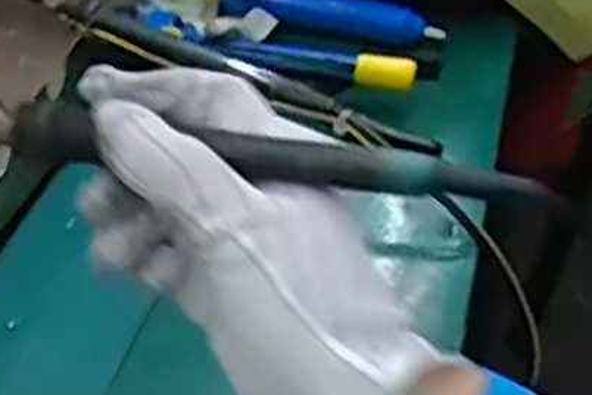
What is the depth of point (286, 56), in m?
0.624
